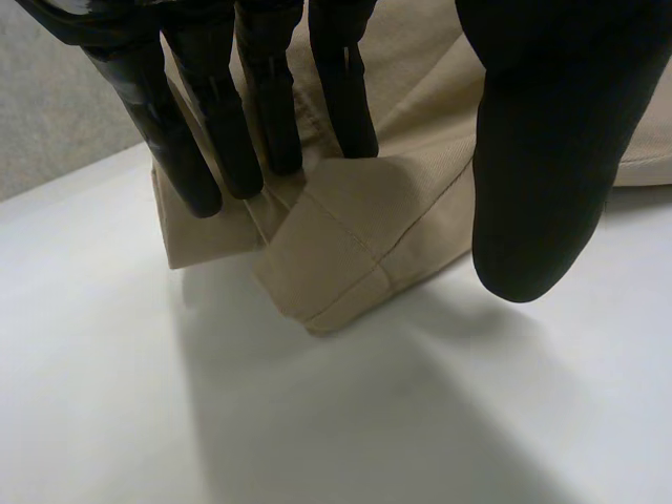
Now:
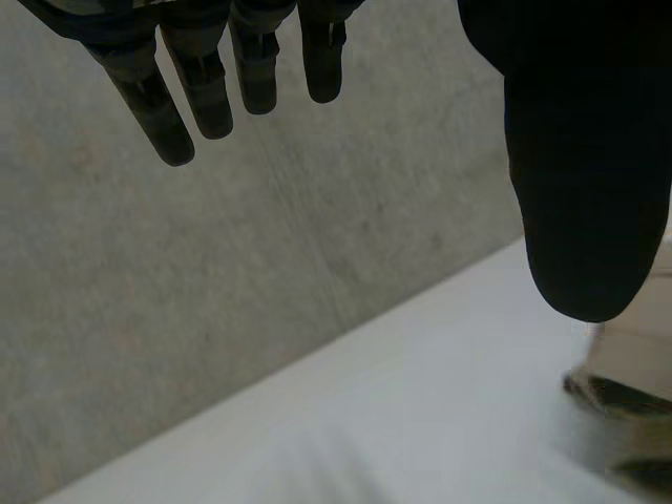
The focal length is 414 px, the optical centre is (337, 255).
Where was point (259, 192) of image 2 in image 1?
out of view
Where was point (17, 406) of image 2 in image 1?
out of view
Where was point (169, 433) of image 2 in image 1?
[64, 177]
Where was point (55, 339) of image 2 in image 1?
out of view
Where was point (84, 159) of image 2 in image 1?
out of view
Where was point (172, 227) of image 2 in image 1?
out of view
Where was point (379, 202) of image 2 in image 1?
out of view
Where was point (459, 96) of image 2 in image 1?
out of view
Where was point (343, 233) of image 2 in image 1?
out of view
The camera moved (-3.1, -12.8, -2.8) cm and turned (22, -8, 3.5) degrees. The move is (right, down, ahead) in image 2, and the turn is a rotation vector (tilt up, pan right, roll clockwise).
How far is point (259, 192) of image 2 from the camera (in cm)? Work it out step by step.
In image 1: out of view, so can't triangulate
Depth ≈ 64.3 cm
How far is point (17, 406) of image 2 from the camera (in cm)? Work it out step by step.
In image 1: out of view, so can't triangulate
Depth ≈ 55.2 cm
